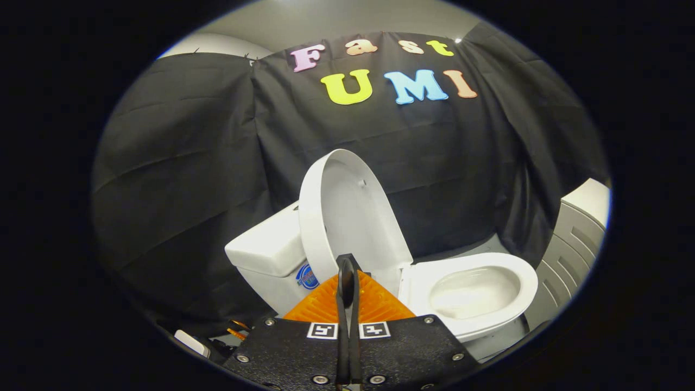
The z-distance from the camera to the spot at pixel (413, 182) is 100.6 cm.
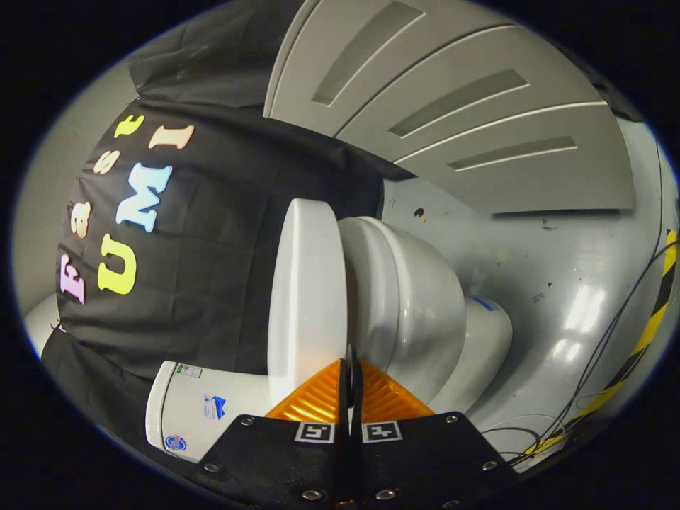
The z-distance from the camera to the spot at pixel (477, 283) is 56.6 cm.
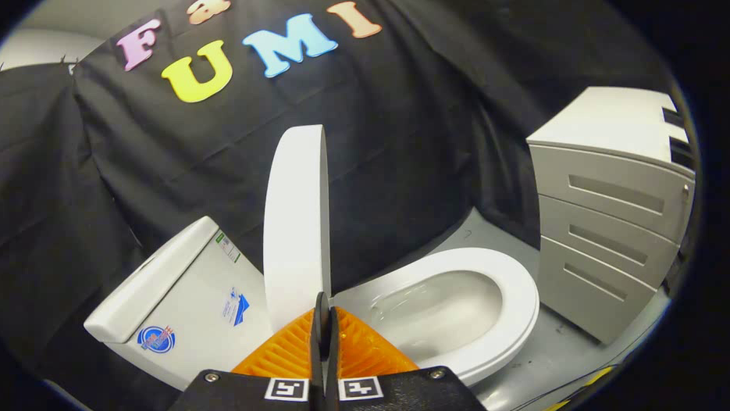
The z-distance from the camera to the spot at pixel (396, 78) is 101.6 cm.
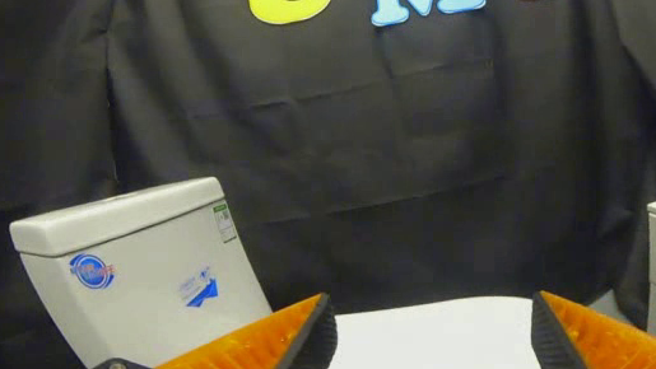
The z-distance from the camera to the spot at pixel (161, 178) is 121.4 cm.
